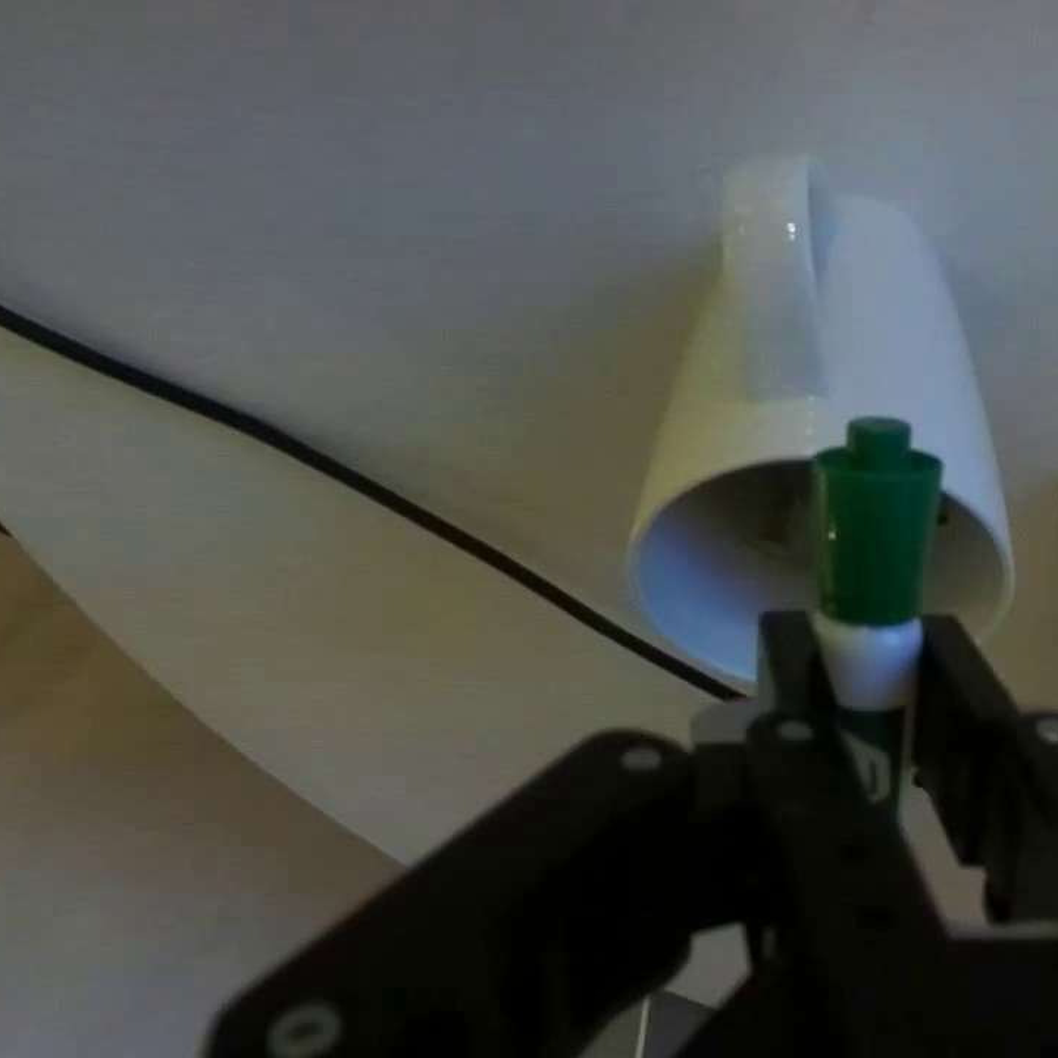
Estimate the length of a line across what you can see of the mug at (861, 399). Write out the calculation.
True span ≈ 7.4 cm
Opposite edges: (657, 436), (976, 379)
Span in pixels = sqrt((976 - 657)^2 + (436 - 379)^2) = 324 px
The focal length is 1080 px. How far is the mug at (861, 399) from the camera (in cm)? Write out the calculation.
Depth = focal length * true span / span in pixels = 1080 * 7.4 / 324 = 24.7 cm
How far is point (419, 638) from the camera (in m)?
0.467
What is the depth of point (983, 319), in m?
0.305
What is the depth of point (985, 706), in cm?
13.8
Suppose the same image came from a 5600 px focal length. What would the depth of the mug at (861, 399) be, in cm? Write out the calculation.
Depth = focal length * true span / span in pixels = 5600 * 7.4 / 324 = 127.9 cm
